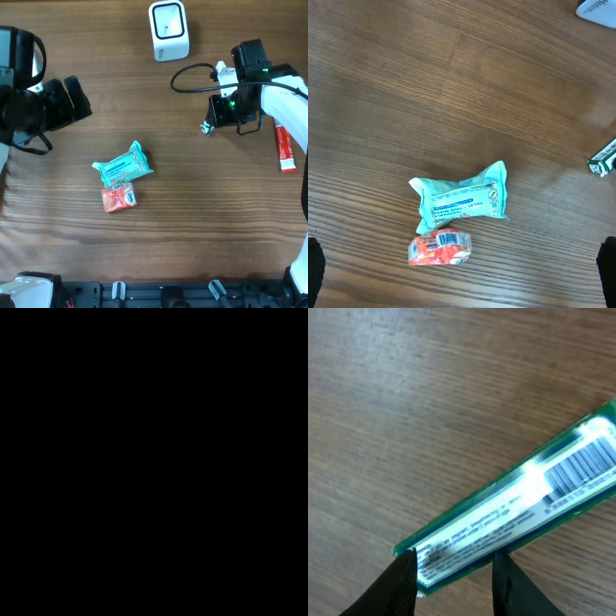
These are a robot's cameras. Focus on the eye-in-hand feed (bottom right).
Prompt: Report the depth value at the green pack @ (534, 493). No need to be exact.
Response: about 85 millimetres

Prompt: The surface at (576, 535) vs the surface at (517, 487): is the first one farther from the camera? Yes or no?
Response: yes

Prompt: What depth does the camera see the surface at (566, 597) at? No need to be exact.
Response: about 125 millimetres

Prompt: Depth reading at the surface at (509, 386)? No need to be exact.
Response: about 112 millimetres

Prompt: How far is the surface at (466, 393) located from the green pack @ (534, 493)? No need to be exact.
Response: about 55 millimetres

